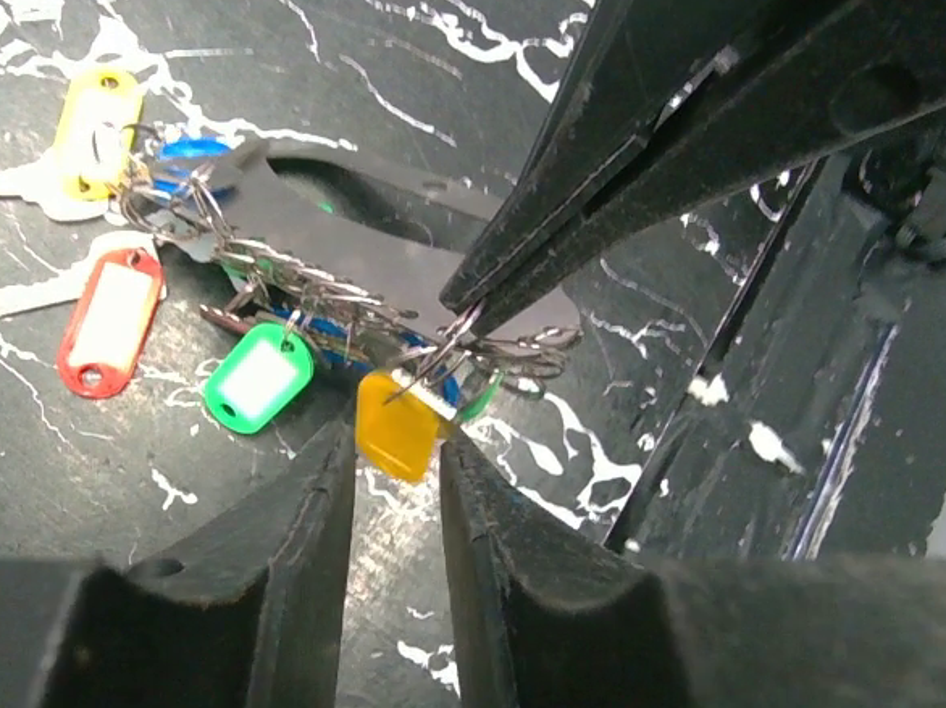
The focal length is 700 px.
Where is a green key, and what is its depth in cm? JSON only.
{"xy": [263, 373], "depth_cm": 20.4}
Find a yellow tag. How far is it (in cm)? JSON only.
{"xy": [92, 141], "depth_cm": 22.8}
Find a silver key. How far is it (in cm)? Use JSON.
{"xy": [12, 300], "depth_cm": 21.1}
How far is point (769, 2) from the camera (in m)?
0.084
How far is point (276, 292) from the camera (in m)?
0.194
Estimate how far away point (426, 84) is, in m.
0.267
